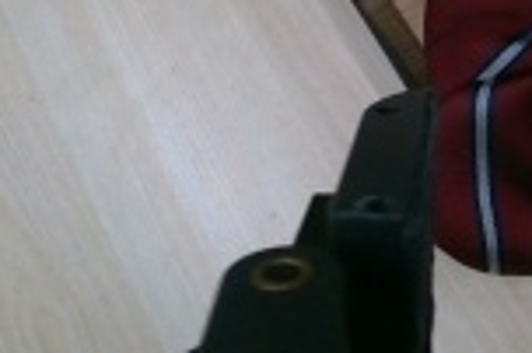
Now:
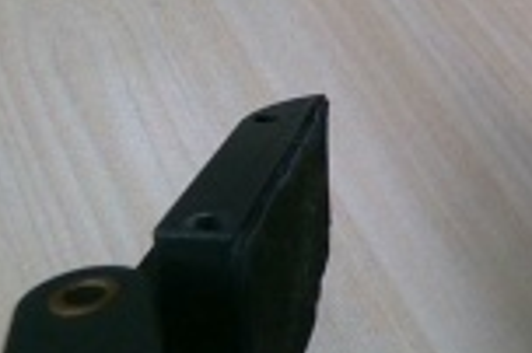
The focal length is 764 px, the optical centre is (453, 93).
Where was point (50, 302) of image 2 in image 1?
on the gripper
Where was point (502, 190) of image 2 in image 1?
out of view
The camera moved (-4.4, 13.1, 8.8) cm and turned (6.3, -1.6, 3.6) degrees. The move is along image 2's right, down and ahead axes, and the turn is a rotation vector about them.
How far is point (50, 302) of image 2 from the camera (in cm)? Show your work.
Match in image 1: it moves with the camera, so can't triangulate
Estimated depth ≈ 6.6 cm
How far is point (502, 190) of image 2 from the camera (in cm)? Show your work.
Match in image 1: out of view, so can't triangulate
Estimated depth ≈ 15.0 cm
